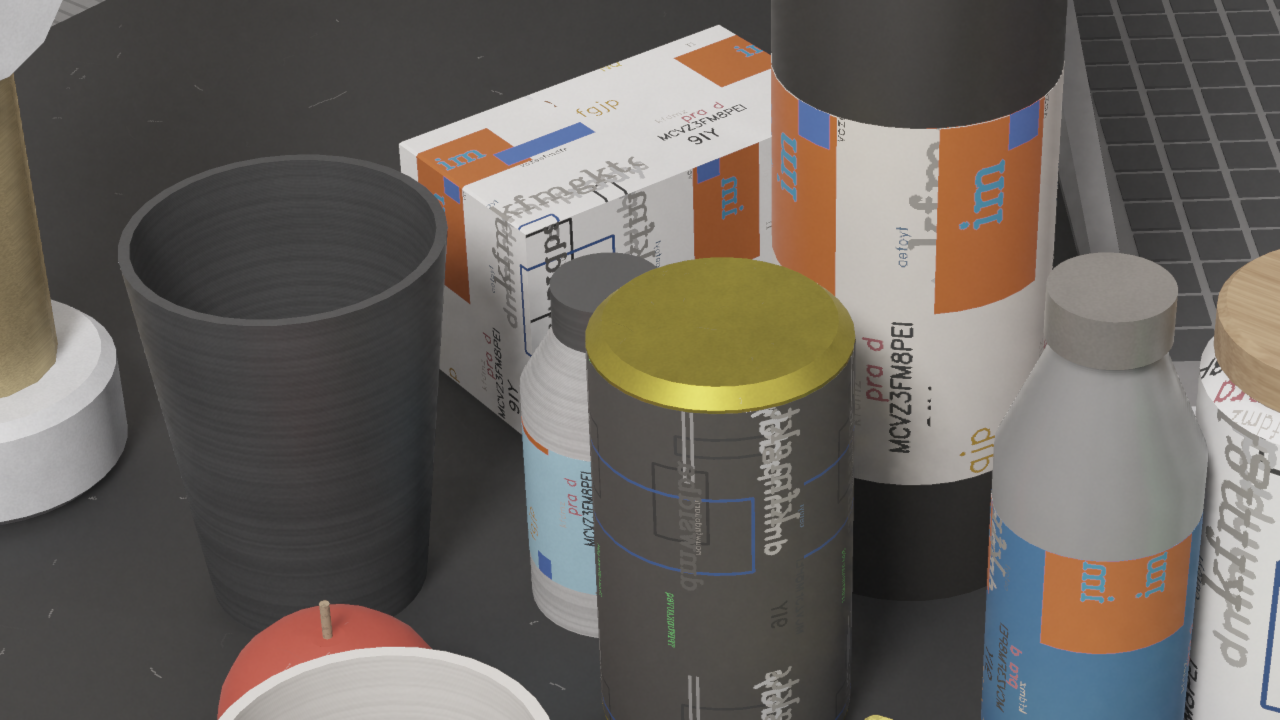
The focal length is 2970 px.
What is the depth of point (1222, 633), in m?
0.730
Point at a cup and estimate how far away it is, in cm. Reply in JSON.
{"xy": [298, 395], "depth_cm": 76.2}
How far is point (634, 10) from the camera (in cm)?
113.0
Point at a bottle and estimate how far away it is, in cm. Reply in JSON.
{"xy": [1096, 509], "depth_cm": 68.7}
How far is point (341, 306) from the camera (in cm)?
83.5
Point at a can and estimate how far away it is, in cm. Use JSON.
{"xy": [723, 493], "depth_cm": 71.3}
